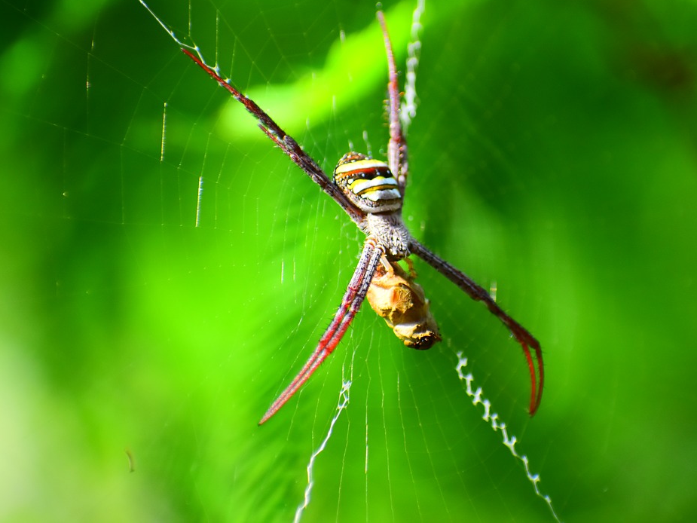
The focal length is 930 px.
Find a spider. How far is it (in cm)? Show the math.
Position in the image: (382, 242)
Edge pixels: (185, 48), (530, 413)
Apparent size = √((530 - 185)² + (413 - 48)²) = 502 px
True size ≈ 4.8 cm
Distance from the camera = focal length × true size / apparent size = 930 × 4.8 / 502 = 8.9 cm
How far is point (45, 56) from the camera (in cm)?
6.4
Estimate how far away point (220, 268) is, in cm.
7.0
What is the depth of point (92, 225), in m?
0.067
